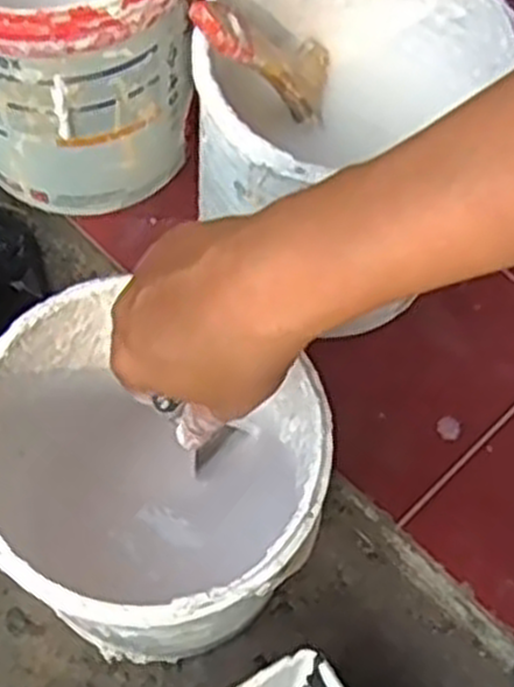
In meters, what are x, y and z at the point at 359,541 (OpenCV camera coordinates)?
(0.070, 0.136, 0.615)

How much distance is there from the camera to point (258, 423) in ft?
1.96

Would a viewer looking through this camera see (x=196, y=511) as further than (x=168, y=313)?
Yes

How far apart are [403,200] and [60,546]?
35.0cm

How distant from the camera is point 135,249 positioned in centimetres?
67.6

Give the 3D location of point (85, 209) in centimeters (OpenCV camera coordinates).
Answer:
(-12.8, -9.9, 67.4)

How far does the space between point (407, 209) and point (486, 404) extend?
1.141 feet

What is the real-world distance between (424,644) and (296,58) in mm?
388

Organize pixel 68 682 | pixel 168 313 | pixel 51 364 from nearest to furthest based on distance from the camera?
pixel 168 313
pixel 51 364
pixel 68 682

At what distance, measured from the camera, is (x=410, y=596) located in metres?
0.60

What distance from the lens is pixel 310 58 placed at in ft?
1.95

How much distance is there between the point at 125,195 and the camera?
668 mm

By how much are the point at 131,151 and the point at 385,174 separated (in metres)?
0.35

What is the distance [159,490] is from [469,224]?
0.34 m

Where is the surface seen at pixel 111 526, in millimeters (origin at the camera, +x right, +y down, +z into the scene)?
(-95, 119, 576)

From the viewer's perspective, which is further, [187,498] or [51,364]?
[187,498]

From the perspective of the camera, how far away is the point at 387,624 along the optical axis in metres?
0.60

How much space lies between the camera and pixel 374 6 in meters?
0.61

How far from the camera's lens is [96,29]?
20.51 inches

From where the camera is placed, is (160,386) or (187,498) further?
(187,498)

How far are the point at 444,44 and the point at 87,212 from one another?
0.27 meters

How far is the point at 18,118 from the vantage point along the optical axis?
58.8cm

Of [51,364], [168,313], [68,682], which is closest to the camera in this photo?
[168,313]
